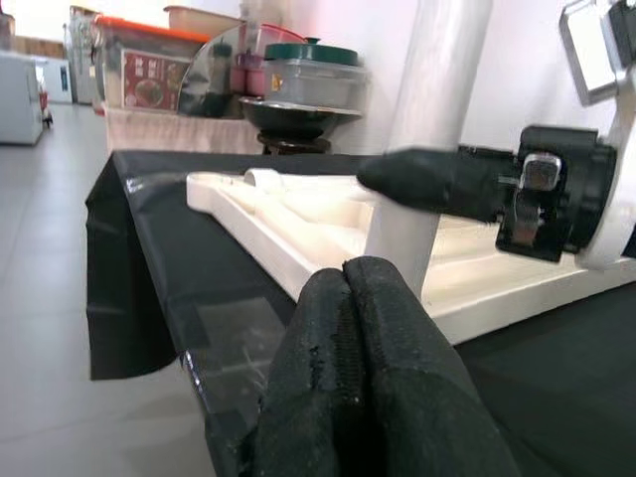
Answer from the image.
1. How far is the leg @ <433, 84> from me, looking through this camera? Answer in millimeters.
180 mm.
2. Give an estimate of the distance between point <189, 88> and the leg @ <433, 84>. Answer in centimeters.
119.2 cm.
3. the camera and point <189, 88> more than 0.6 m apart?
Yes.
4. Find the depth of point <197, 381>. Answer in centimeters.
22.2 cm.
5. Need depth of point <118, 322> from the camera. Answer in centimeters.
81.3 cm.
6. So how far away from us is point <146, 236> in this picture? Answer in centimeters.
39.0 cm.
